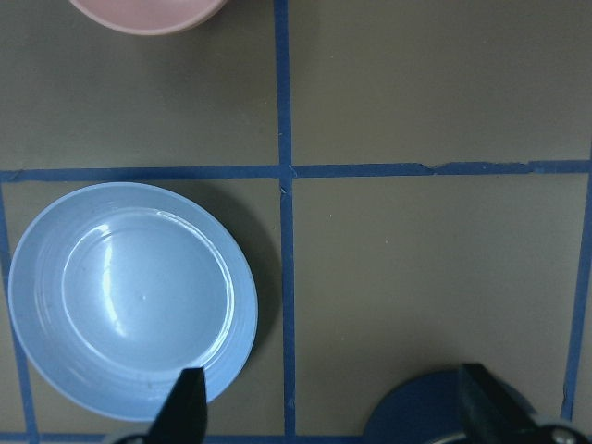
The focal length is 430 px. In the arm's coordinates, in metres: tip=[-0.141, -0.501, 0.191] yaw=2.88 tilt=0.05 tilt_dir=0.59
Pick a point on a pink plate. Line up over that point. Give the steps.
Pink plate: pixel (142, 18)
Spot straight below the gripper: (322, 260)
Gap right in the picture ≈ -0.119 m
Gap up in the picture ≈ 0.179 m
Picture right, in the arm's axes = (cos(yaw), sin(yaw)) = (cos(2.88), sin(2.88)) = (-0.966, 0.259)
Picture up, in the arm's axes = (-sin(yaw), cos(yaw)) = (-0.259, -0.966)
Move = gap right × picture right + gap up × picture up = -0.119 × (-0.966, 0.259) + 0.179 × (-0.259, -0.966) = (0.069, -0.204) m
Goal = tip + move = (-0.141, -0.501) + (0.069, -0.204) = (-0.072, -0.705) m
Distance to move = √(0.069² + (-0.204)²) = 0.215 m
Lined up before the move (within 0.02 m)? 0.215 ≥ 0.02, so no
